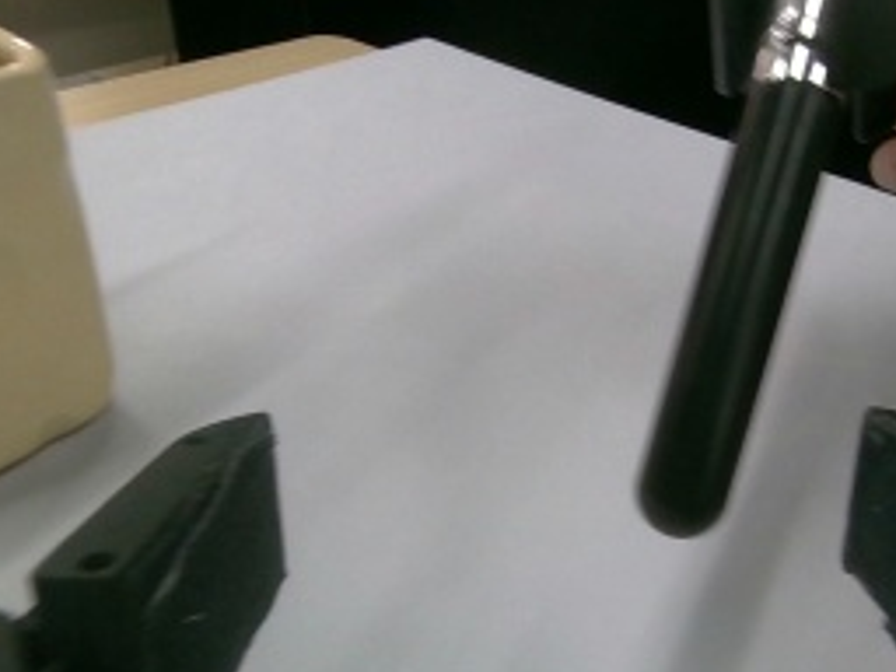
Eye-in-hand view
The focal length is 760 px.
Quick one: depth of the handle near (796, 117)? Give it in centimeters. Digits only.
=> 12.5
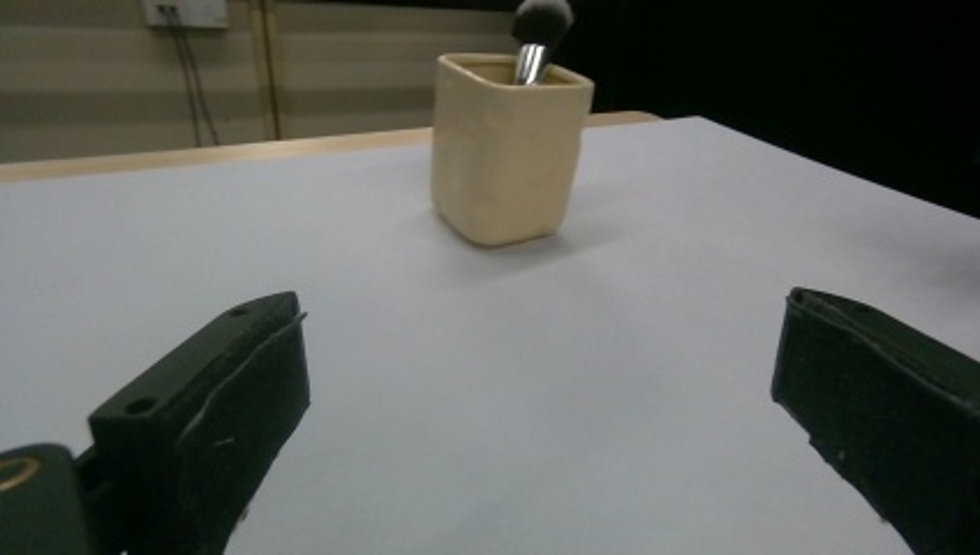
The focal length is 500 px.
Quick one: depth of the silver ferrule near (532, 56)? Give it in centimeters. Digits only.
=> 33.6
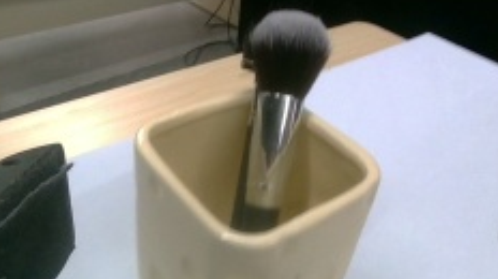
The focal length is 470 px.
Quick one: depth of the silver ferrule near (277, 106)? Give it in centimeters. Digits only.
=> 20.5
